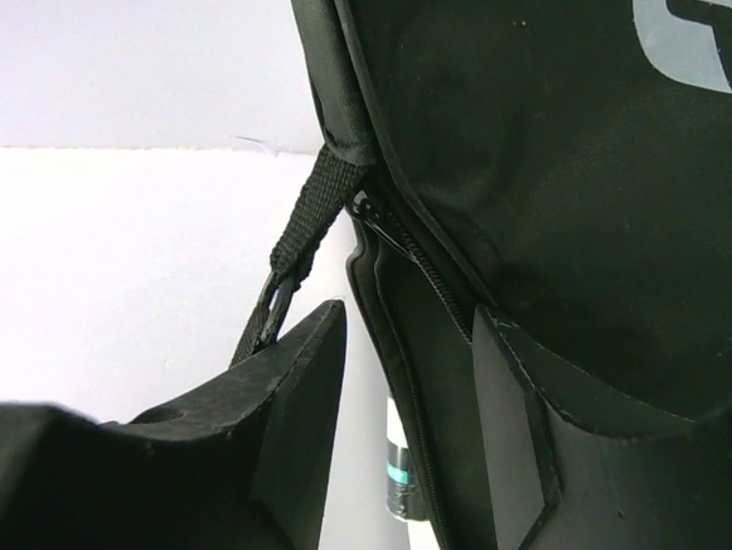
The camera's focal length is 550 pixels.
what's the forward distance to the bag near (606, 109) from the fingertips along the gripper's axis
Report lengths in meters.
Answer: Approx. 0.061 meters.
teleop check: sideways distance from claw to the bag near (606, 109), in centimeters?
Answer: Something like 6.2 centimeters right.
